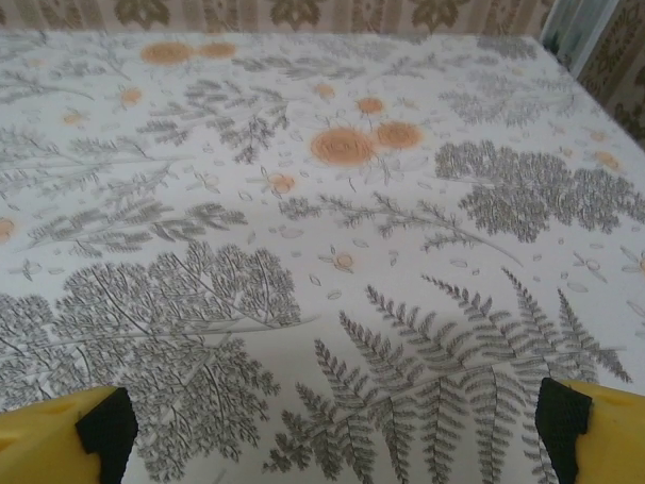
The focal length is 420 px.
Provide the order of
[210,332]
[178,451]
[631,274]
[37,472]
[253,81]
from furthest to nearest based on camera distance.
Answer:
[253,81]
[631,274]
[210,332]
[178,451]
[37,472]

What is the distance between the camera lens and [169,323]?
18.2 centimetres

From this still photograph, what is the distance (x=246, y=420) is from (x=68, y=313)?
94mm

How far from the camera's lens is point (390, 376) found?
17.1cm

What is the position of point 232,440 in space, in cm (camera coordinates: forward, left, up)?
(15.2, 3.3, -7.3)

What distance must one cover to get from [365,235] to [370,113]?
0.384ft

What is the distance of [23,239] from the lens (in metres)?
0.208

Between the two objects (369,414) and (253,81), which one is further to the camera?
(253,81)

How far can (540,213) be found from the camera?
0.780ft

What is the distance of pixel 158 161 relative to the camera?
25.1 cm

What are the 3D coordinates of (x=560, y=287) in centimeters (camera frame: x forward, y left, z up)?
(20.3, -11.9, -2.3)

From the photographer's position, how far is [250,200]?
0.234 m

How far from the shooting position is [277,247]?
0.698 ft

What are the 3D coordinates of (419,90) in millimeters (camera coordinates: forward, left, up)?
(320, -75, 117)

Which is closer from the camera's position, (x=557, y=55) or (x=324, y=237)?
(x=324, y=237)

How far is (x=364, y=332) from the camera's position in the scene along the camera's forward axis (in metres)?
0.183

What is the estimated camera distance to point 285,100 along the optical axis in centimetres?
30.1

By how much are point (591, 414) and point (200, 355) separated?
0.142 metres

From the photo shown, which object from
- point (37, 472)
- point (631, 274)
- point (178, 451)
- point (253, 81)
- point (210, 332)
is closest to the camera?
point (37, 472)

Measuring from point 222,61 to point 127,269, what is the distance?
0.684ft

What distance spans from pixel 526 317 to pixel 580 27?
1.223ft

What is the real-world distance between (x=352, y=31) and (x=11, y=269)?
0.349 m

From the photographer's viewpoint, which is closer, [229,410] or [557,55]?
[229,410]
